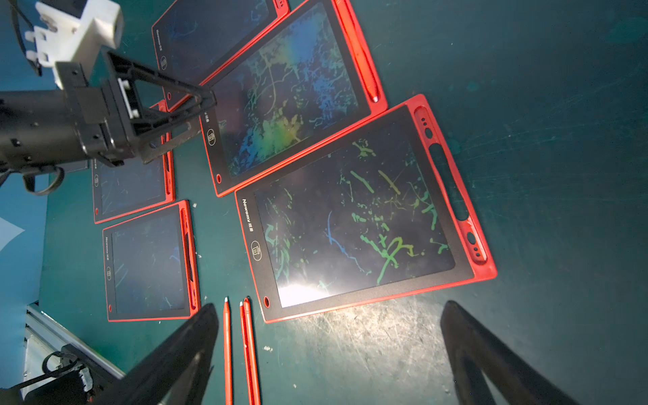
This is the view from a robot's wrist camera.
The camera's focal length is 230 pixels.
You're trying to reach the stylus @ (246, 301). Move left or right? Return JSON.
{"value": "left"}
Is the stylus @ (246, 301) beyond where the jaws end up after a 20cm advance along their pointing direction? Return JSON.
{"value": false}
